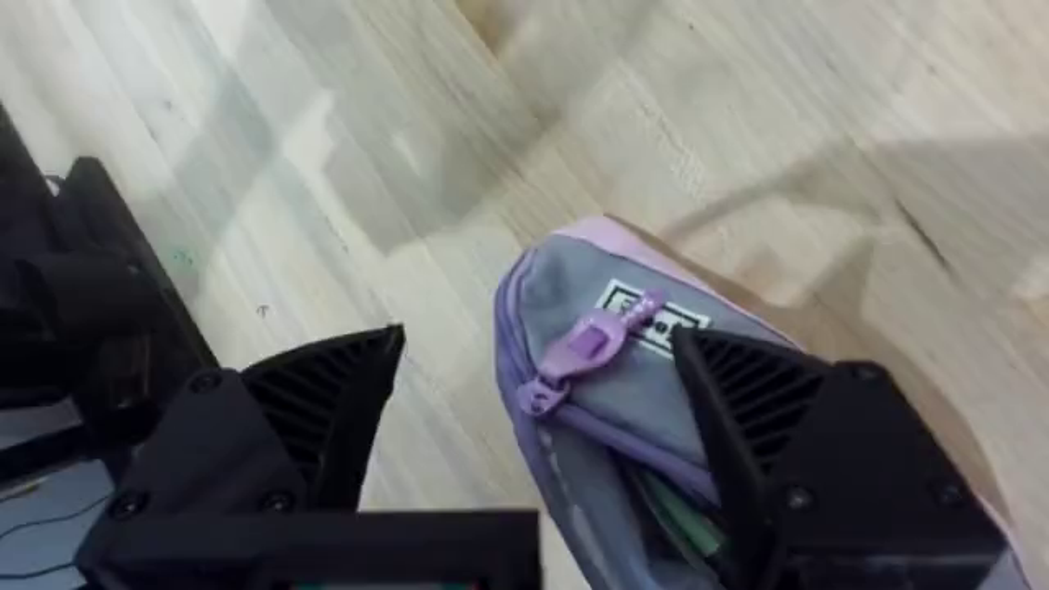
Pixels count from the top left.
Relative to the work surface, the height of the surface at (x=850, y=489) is 165 mm.
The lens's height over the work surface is 258 mm.
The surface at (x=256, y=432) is 195 mm above the work surface.
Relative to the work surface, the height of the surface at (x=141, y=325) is 20 mm.
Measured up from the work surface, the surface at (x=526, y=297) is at 70 mm.
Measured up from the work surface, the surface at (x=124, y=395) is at 27 mm.
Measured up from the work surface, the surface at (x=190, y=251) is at 0 mm.
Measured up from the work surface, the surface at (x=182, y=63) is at 0 mm.
